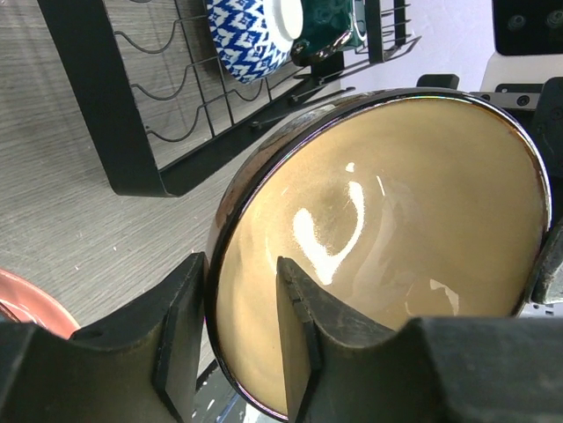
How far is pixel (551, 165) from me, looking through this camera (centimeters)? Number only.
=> 20.8
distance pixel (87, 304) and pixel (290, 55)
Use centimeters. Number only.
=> 35.2
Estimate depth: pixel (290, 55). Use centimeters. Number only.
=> 45.5
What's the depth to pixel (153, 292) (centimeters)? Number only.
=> 9.5
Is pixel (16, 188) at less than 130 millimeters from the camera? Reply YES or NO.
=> NO
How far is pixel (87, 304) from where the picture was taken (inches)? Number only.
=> 10.3
